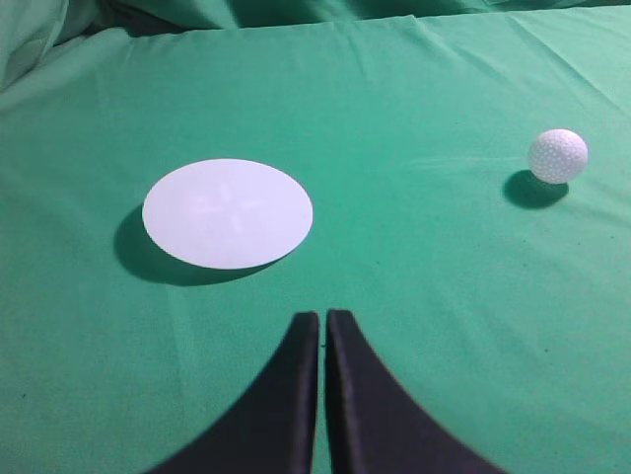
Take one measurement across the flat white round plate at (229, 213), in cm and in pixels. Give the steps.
True span ≈ 11.9 cm
Edges: (142, 214), (313, 214)
Span in the image = 313 - 142 = 171 px
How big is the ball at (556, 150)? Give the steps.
True span ≈ 4.0 cm
Edges: (555, 130), (560, 184)
Span in the image = √((560 - 555)² + (184 - 130)²) = 54 px
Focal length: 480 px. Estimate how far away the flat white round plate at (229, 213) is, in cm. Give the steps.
Depth = focal length · true span / span in the image = 480 · 11.9 / 171 = 33.4 cm
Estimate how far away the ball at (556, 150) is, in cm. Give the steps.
Depth = focal length · true span / span in the image = 480 · 4.0 / 54 = 35.6 cm
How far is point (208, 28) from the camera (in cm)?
67.4
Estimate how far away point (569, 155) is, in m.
0.349
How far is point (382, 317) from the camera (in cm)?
28.3
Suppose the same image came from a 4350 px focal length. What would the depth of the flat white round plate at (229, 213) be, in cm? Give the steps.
Depth = focal length · true span / span in the image = 4350 · 11.9 / 171 = 302.7 cm
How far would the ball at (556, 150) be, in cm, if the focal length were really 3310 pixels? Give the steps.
Depth = focal length · true span / span in the image = 3310 · 4.0 / 54 = 245.2 cm
